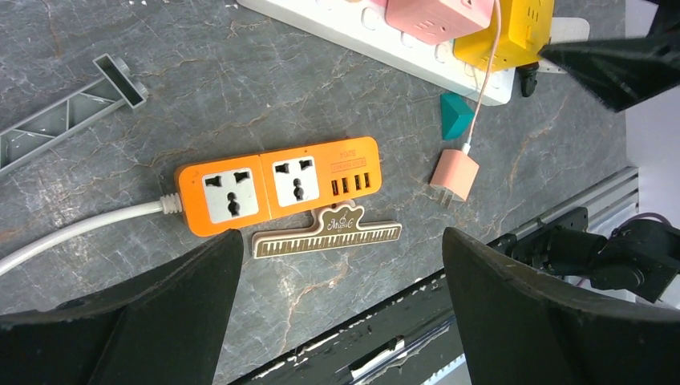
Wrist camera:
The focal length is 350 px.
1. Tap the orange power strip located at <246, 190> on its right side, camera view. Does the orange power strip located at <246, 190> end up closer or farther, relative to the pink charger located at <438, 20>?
farther
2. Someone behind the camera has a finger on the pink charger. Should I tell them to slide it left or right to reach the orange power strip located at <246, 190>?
left
